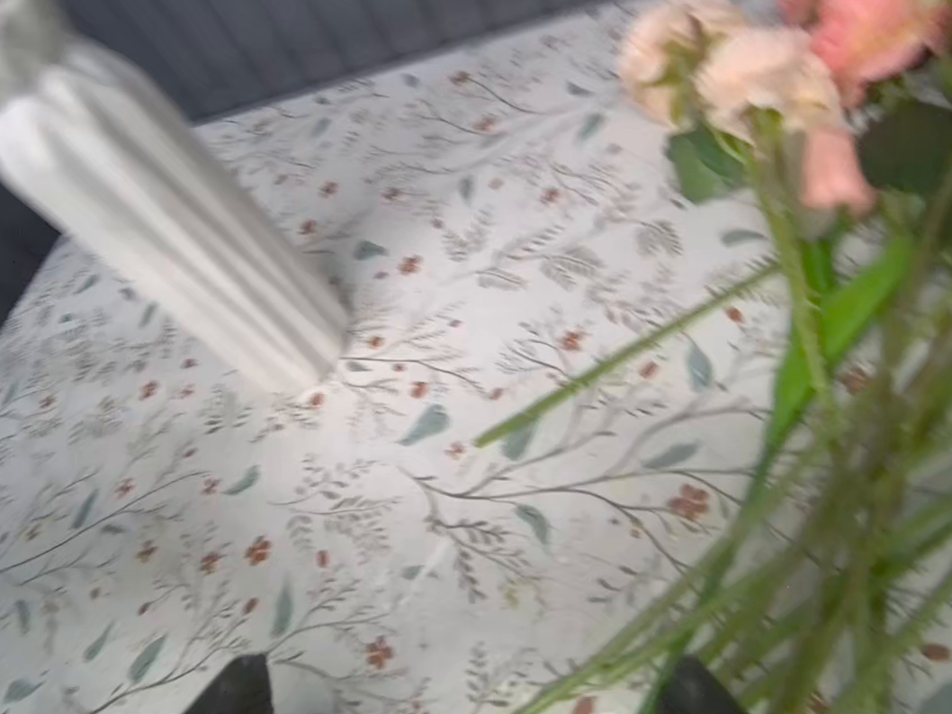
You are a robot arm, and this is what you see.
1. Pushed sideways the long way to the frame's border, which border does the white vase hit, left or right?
Right.
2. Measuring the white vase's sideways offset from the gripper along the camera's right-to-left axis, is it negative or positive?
Positive.
